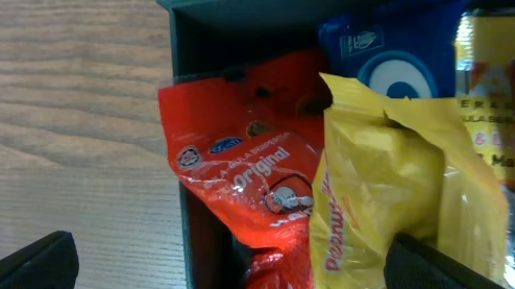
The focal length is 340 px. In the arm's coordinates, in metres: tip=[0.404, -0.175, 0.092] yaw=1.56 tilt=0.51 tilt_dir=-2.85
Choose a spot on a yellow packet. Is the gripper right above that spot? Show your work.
Yellow packet: pixel (406, 182)
Where the gripper would land: (240, 225)
Gap right in the image ≈ 0.047 m
Gap up in the image ≈ 0.022 m
Image right, in the arm's axes = (cos(yaw), sin(yaw)) = (cos(1.56), sin(1.56)) = (0.011, 1.000)
Image up, in the arm's axes = (-sin(yaw), cos(yaw)) = (-1.000, 0.011)
Move = gap right × image right + gap up × image up = 0.047 × (0.011, 1.000) + 0.022 × (-1.000, 0.011) = (-0.021, 0.047) m
Goal = tip + move = (0.404, -0.175) + (-0.021, 0.047) = (0.383, -0.128) m
Distance to move = √((-0.021)² + 0.047²) = 0.051 m
Lined up (within 0.02 m)? 0.051 ≥ 0.02, so no
